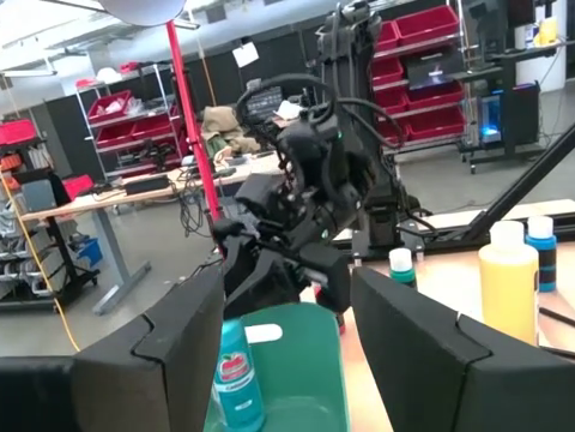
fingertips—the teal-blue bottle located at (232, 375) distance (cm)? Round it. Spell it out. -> Twenty-nine centimetres.
